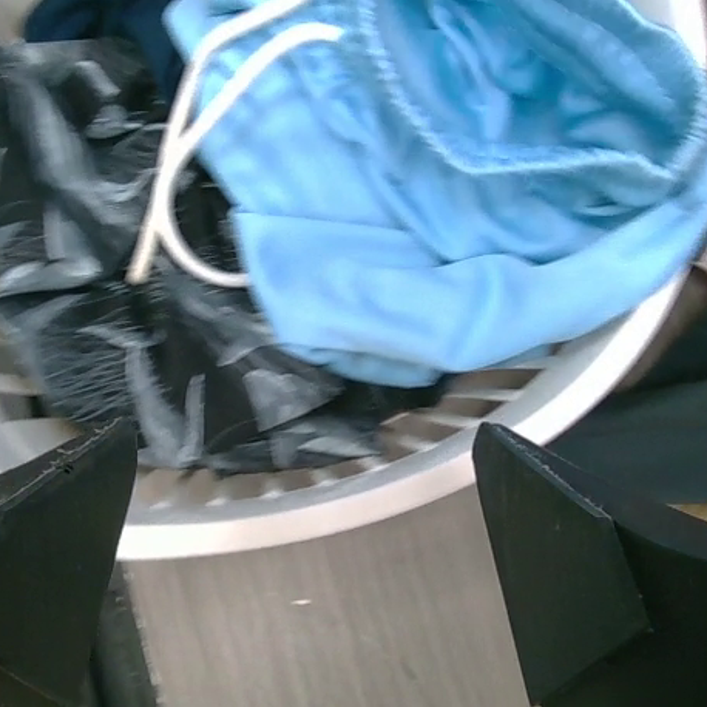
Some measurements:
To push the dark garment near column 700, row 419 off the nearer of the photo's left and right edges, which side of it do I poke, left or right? left
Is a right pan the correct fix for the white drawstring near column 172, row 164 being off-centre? no
